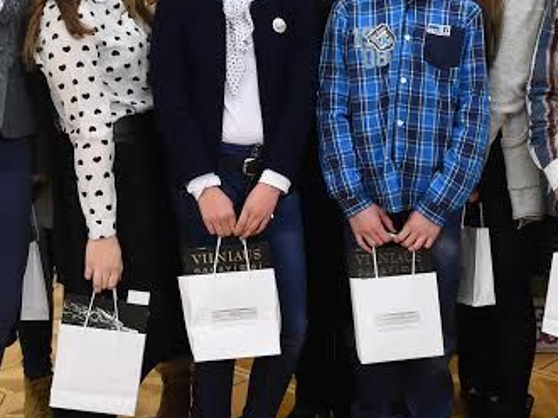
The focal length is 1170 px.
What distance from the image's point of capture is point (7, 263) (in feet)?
8.37

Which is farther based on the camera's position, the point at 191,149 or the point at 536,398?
the point at 536,398

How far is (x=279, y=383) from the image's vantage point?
264cm

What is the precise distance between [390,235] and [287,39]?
1.55ft

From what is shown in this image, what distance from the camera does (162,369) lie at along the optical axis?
3.09 m

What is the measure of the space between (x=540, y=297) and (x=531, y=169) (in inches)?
38.4

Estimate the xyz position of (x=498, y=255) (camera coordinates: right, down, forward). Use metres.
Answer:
(0.51, 0.11, 2.74)

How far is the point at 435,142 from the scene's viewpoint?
2.49 metres

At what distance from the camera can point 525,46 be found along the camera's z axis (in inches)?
103

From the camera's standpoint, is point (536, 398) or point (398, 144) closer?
point (398, 144)

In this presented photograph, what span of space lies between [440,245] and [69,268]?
81 centimetres

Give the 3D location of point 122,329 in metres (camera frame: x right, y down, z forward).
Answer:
(-0.33, 0.26, 2.52)

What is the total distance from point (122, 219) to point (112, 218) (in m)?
0.05

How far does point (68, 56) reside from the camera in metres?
2.42

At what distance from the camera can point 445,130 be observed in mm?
2496

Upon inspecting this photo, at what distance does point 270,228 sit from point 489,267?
1.73ft

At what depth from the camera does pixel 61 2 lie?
8.01 ft

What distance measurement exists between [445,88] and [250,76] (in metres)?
0.42

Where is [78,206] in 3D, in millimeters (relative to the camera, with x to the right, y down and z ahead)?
(-436, -6, 2545)

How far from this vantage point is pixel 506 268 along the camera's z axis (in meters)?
2.75
